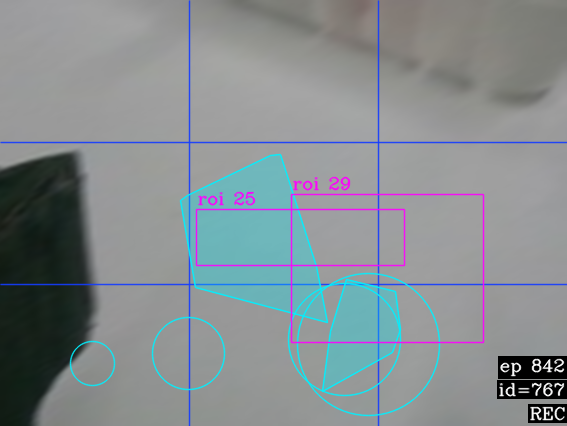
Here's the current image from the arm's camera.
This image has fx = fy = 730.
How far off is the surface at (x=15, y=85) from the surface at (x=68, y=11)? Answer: About 6 cm apart.
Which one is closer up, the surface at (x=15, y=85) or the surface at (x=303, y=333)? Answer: The surface at (x=303, y=333) is nearer.
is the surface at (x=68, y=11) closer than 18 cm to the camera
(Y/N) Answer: N
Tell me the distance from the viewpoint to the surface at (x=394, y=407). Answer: I'd say 19 cm.
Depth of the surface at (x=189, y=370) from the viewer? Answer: Estimated at 20 cm.
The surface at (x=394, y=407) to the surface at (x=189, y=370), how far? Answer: Around 6 cm, point to point.
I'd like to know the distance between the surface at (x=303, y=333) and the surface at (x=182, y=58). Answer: approx 15 cm
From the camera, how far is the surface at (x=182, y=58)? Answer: Close to 31 cm.
